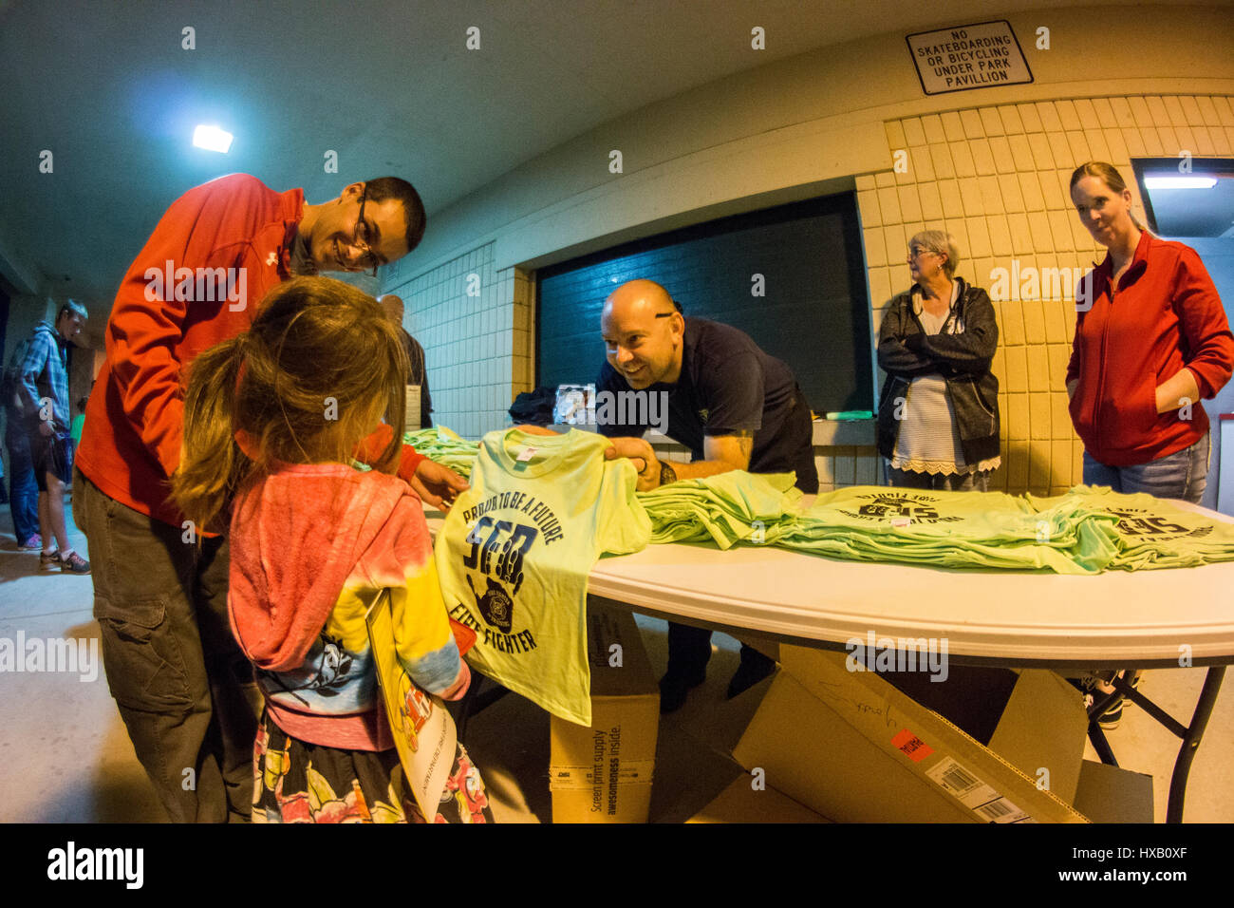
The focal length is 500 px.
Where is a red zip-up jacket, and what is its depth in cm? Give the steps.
Pixel: (183, 331)
Opposite edges: (106, 494), (252, 178)
Apparent size = √((252 - 106)² + (494 - 178)²) = 348 px
True size ≈ 56.8 cm
Depth = focal length × true size / apparent size = 500 × 56.8 / 348 = 81.6 cm
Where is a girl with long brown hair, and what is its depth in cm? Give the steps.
Pixel: (321, 549)
Opposite edges: (280, 286), (362, 820)
Apparent size = √((362 - 280)² + (820 - 286)²) = 540 px
True size ≈ 71.8 cm
Depth = focal length × true size / apparent size = 500 × 71.8 / 540 = 66.5 cm
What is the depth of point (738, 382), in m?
1.193
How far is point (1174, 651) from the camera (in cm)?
52.6
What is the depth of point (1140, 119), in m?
1.199
